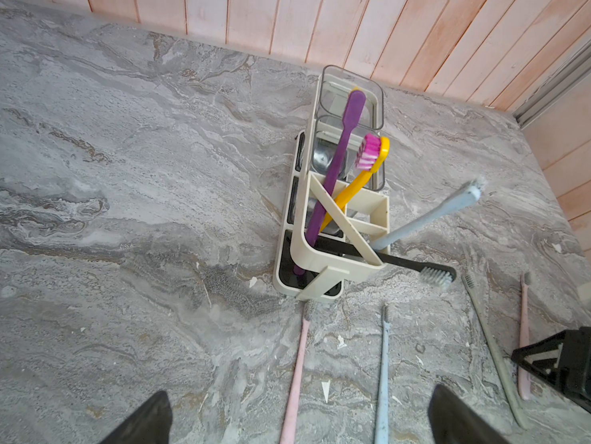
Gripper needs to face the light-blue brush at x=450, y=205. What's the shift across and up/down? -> 9.3 cm to the right, then 3.4 cm up.
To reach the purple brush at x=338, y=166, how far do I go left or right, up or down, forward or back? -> 3.2 cm to the right, then 4.2 cm up, then 16.4 cm forward.
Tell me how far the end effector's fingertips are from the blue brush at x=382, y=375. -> 23.4 cm.
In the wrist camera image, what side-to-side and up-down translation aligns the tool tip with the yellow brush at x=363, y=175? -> 4.4 cm to the right, then 4.5 cm up.
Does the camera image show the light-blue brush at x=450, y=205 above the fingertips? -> Yes.
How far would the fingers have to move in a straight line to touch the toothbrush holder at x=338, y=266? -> 13.4 cm.
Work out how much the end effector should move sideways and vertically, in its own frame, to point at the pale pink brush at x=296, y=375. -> 0.3 cm to the left, then 14.3 cm down.
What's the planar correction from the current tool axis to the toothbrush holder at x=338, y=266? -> 3.1 cm to the right, then 2.6 cm down.
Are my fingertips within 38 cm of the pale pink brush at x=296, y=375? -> Yes.
